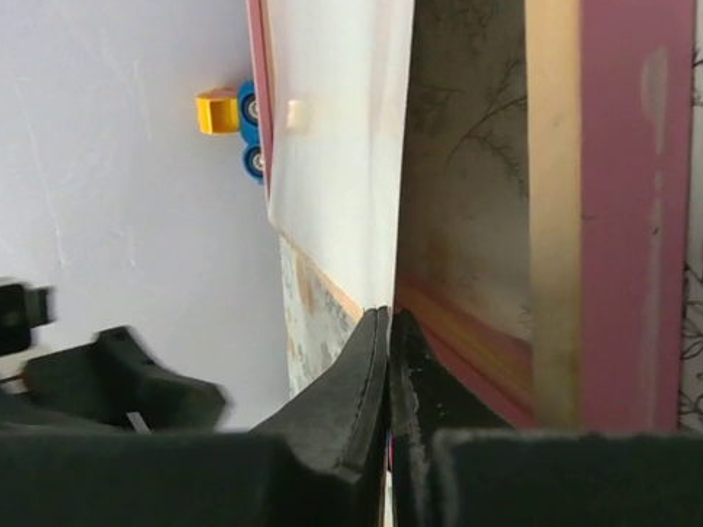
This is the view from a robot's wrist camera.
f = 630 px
Q: Report the depth value at the spot at (513,22). [cm] Roughly is fine.
A: 14
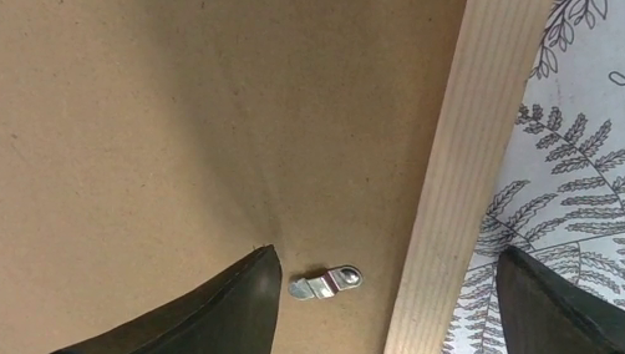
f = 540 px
Q: Report the depth value at the spot at (217,259). [cm] Roughly is fine.
A: 17
